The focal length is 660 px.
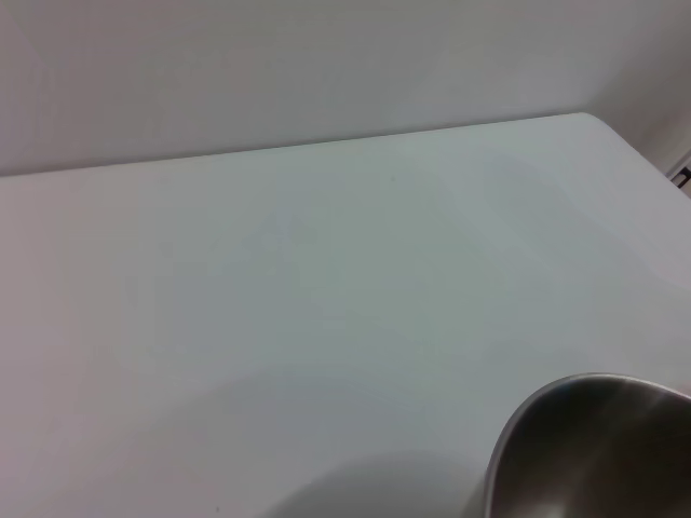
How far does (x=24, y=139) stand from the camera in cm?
35.1

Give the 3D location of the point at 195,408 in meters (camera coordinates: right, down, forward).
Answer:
(-0.067, 0.070, 0.313)

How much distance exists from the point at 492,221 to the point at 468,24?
15.0 cm

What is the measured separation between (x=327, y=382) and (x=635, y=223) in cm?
40.0

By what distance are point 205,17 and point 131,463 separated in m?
0.228

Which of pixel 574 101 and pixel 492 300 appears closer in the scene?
pixel 492 300

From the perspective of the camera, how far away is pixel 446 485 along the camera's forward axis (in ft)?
1.101

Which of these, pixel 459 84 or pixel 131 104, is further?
pixel 459 84

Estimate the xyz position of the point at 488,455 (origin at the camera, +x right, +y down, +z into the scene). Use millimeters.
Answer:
(81, 105, 358)

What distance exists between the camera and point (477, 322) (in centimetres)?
42.9

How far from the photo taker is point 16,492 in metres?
0.262

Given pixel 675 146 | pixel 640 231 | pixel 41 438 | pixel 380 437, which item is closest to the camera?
pixel 41 438

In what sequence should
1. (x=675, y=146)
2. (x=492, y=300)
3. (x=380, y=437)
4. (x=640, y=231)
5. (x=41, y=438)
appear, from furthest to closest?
(x=675, y=146)
(x=640, y=231)
(x=492, y=300)
(x=380, y=437)
(x=41, y=438)

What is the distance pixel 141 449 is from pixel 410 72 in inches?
13.21

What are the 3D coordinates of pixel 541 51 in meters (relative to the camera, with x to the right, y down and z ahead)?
(0.177, -0.184, 0.579)

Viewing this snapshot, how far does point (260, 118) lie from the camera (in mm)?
441

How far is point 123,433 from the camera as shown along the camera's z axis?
11.51 inches

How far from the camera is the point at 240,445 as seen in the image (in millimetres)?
308

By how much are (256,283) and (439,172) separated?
22.8 centimetres

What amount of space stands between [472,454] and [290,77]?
0.256 m

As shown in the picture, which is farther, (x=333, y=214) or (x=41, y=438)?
(x=333, y=214)

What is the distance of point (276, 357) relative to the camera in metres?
0.350

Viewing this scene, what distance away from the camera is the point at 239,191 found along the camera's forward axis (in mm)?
431
